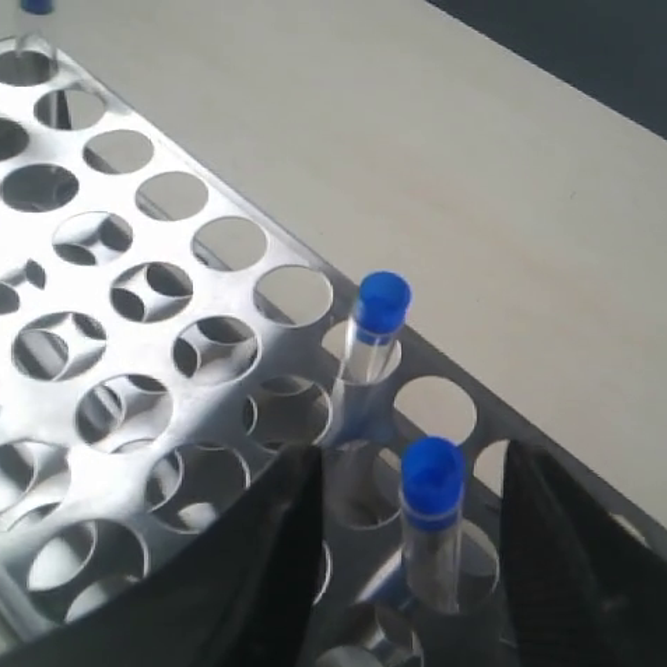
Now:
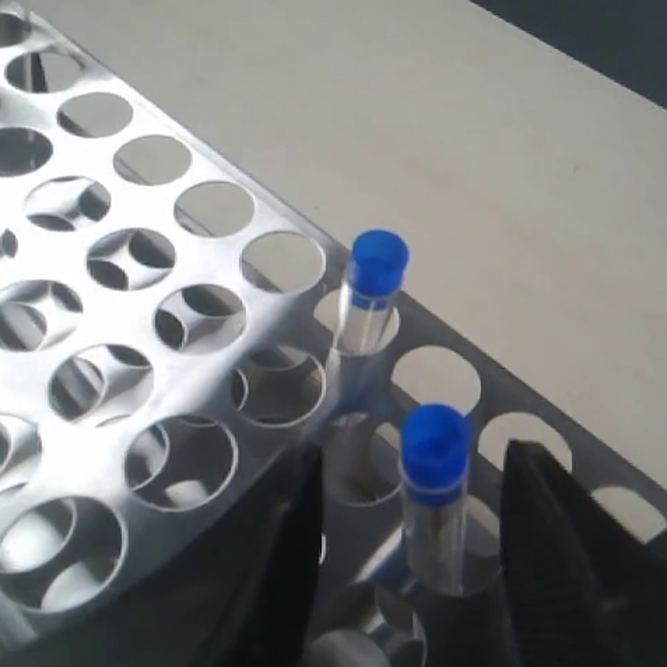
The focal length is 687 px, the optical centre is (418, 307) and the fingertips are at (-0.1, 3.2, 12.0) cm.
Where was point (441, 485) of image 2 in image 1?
[437, 512]
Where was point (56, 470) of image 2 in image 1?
[79, 494]
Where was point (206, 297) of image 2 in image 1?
[220, 327]
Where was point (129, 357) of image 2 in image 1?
[147, 385]
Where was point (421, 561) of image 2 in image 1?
[419, 581]
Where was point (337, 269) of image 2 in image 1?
[344, 302]
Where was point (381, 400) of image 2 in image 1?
[382, 426]
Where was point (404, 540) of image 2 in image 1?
[404, 561]
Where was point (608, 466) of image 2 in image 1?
[595, 491]
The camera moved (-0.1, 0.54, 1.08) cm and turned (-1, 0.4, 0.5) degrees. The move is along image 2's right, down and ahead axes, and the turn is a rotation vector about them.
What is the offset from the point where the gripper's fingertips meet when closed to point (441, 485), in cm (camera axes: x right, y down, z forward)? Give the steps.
In image 1: (437, 512)
Lens distortion: small
Without the rotation = (437, 512) rotated by (1, -0.4, -0.5) degrees = (434, 499)
Disparity in y = 499 - 485 = 14 px
Pixels from centre = 499 - 307 = 192 px
Depth = (focal length · move down - pixels from centre · move ahead) / disparity = (687 · 0.54 - 192 · 1.08) / 14 = (370.98 - 207.36) / 14 = 163.62 / 14 = 11.7 cm
Right of the camera = (x - centre x) · depth / focal length = (441 - 418) · 11.7 / 687 = 0.4 cm
Down from the camera = (y - centre y) · depth / focal length = (485 - 307) · 11.7 / 687 = 3.0 cm
From the fingertips = (right, down, depth) - fingertips = (0.4, 3.0, 11.7) - (-0.1, 3.2, 12.0) = (0.5, -0.2, -0.3) cm
Would the fingertips close on that exact spot? yes
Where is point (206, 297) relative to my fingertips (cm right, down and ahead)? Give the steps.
In image 1: (220, 327)
Lens distortion: small
Without the rotation = (220, 327) rotated by (1, -0.4, -0.5) degrees = (215, 317)
Disparity in y = 317 - 297 = 20 px
Pixels from centre = 317 - 307 = 10 px
Depth = (focal length · move down - pixels from centre · move ahead) / disparity = (687 · 0.54 - 10 · 1.08) / 20 = (370.98 - 10.8) / 20 = 360.18 / 20 = 18.0 cm
Right of the camera = (x - centre x) · depth / focal length = (206 - 418) · 18.0 / 687 = -5.6 cm
Down from the camera = (y - centre y) · depth / focal length = (297 - 307) · 18.0 / 687 = -0.3 cm
From the fingertips = (right, down, depth) - fingertips = (-5.6, -0.3, 18.0) - (-0.1, 3.2, 12.0) = (-5.5, -3.5, 6.0) cm
Would the fingertips close on that exact spot? no
